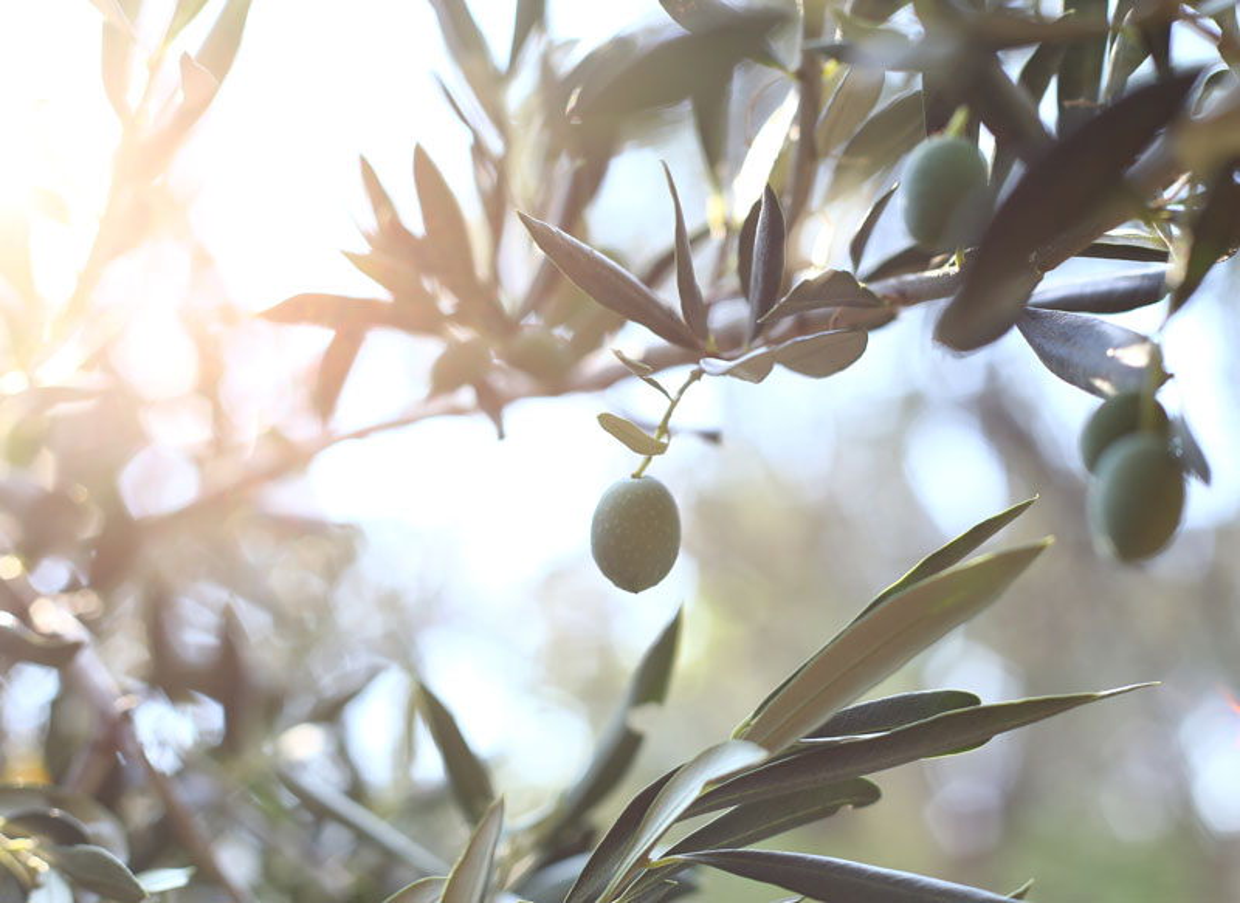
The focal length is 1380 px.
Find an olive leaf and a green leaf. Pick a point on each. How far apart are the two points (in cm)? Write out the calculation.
Olive leaf: at (884, 645), depth ≈ 21.3 cm
Green leaf: at (888, 748), depth ≈ 23.0 cm
Gap in the image plane ≈ 2.0 cm
Depth gap = 23.0 - 21.3 = 1.7 cm
Distance = √(gap in the image plane² + depth gap²) = √(2.0² + 1.7²) = 2.6 cm
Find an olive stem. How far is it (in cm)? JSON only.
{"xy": [667, 418], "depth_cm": 24.0}
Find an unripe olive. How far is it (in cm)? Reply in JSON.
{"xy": [1136, 497], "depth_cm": 19.7}
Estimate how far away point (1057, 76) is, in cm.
25.7
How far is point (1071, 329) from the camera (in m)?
0.223
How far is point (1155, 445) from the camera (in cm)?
19.6
